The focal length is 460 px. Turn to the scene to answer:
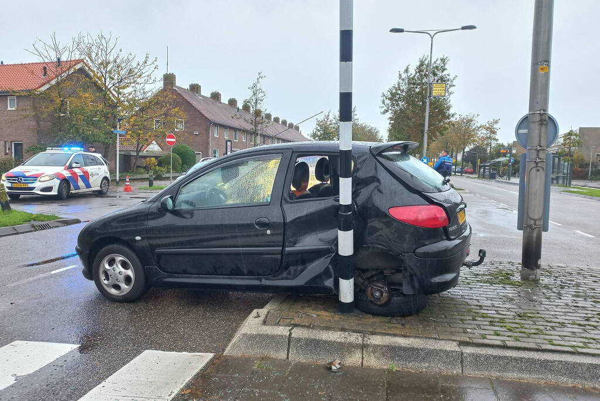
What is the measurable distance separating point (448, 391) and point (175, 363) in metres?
1.98

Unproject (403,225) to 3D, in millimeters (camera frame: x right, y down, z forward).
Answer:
(862, 205, 3793)

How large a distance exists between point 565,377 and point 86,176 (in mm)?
17670

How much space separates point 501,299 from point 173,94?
48282mm

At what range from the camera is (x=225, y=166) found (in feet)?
14.9

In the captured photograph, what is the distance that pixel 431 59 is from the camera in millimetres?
29062

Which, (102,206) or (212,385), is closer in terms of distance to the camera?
(212,385)

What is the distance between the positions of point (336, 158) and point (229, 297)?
80.0 inches

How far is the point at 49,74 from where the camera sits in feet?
106

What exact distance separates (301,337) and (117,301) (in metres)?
2.32

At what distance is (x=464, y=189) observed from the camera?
2753 cm

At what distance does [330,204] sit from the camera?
4074 millimetres

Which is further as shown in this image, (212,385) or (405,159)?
(405,159)

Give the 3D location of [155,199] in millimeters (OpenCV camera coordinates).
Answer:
(-1461, -12, 4625)

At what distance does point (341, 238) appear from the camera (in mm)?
3865

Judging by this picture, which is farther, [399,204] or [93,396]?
[399,204]

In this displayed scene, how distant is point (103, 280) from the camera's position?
4812 millimetres

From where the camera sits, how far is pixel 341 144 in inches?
154

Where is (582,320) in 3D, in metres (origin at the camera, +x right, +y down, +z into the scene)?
(2.49, 1.05, 4.02)

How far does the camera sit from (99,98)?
31.0m

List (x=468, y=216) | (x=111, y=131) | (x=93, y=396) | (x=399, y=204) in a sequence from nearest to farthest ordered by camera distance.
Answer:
(x=93, y=396)
(x=399, y=204)
(x=468, y=216)
(x=111, y=131)

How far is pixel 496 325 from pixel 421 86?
1372 inches

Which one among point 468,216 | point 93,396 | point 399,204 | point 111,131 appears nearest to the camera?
point 93,396
